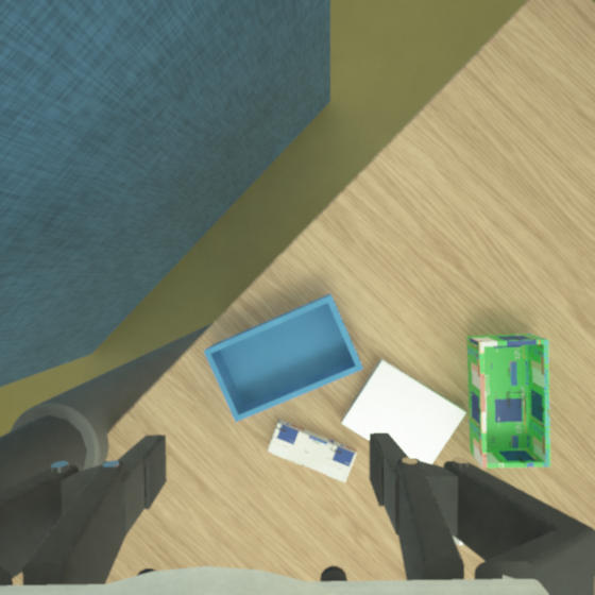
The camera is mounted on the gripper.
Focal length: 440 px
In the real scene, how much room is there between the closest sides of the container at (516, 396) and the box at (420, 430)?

~5 millimetres

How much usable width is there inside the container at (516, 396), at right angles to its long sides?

~48 millimetres

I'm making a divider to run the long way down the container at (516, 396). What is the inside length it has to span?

~99 millimetres

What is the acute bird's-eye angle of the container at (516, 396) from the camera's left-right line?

~87°

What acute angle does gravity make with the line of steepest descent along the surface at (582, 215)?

~90°

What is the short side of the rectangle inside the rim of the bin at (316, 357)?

~59 millimetres

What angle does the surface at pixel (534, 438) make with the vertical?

~1°

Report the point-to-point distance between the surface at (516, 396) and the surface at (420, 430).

~91 millimetres

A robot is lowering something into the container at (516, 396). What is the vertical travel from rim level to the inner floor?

~30 millimetres

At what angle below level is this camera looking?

~84°

